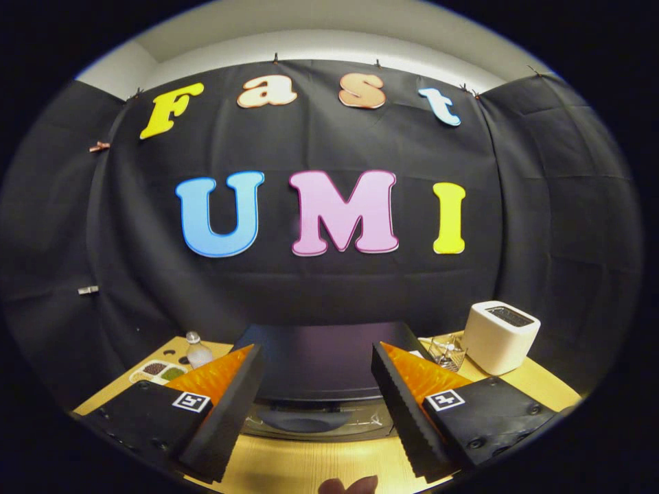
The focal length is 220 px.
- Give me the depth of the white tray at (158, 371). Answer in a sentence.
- I'd estimate 15.3 inches.
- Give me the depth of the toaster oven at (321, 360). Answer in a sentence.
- I'd estimate 11.3 inches.
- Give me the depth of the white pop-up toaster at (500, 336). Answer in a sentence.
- I'd estimate 14.8 inches.
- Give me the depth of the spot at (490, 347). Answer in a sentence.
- I'd estimate 15.6 inches.
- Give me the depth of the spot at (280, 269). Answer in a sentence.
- I'd estimate 28.0 inches.
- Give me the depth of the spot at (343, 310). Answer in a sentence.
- I'd estimate 28.9 inches.
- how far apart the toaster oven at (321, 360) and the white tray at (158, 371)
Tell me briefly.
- Roughly 20.2 inches in a straight line.
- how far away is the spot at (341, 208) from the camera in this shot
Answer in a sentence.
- I'd say 28.0 inches.
